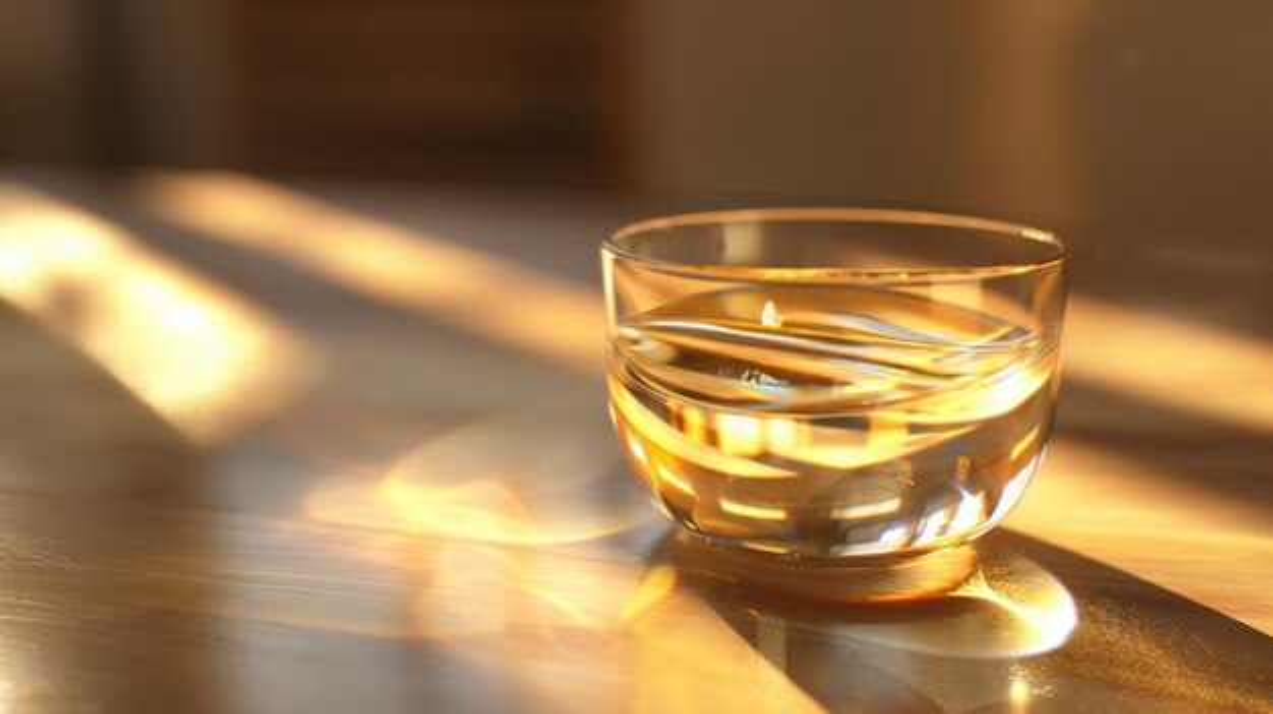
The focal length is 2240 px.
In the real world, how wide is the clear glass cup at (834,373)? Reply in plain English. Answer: The real width of the clear glass cup at (834,373) is roughly 8.6 cm.
